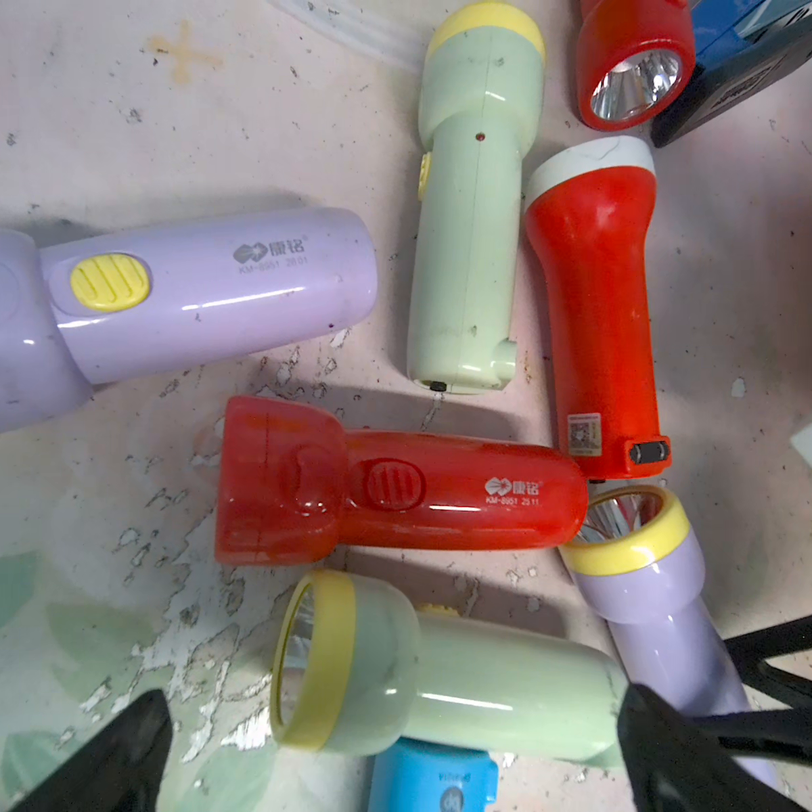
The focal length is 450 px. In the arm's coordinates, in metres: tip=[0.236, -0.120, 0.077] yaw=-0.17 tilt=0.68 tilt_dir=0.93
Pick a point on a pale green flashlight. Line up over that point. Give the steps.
Pale green flashlight: at (461, 681)
Spot straight below the gripper: (360, 654)
Offset right in the image ≈ 0.034 m
Offset up in the image ≈ -0.012 m
Image right, in the arm's axes = (cos(yaw), sin(yaw)) = (cos(-0.17), sin(-0.17)) = (0.986, -0.169)
Image up, in the arm's axes = (-sin(yaw), cos(yaw)) = (0.169, 0.986)
Move = offset right × image right + offset up × image up = 0.034 × (0.986, -0.169) + (-0.012) × (0.169, 0.986) = (0.031, -0.018) m
New position = tip + move = (0.236, -0.120) + (0.031, -0.018) = (0.267, -0.138) m
Length of the move = √(0.031² + (-0.018)²) = 0.036 m
Lined up already (within 0.02 m)? 0.036 ≥ 0.02, so no
